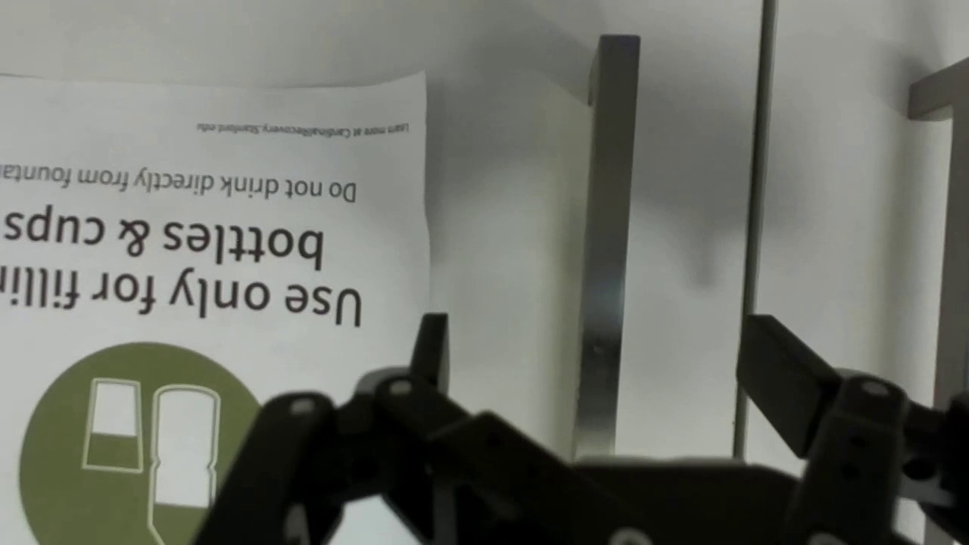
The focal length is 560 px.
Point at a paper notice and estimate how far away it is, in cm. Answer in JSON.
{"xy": [303, 253], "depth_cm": 20.0}
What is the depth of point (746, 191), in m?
0.194
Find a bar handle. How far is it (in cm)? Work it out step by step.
Position in the image: (609, 226)
Endpoints: (585, 244), (627, 246)
Span in pixels = √((627 − 585)² + (246 − 244)²) = 42 px
Real span ≈ 1.3 cm
Distance from the camera = focal length × real span ÷ span in pixels = 560 × 1.3 ÷ 42 = 17.3 cm
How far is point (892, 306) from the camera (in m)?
0.187
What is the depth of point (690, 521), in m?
0.083
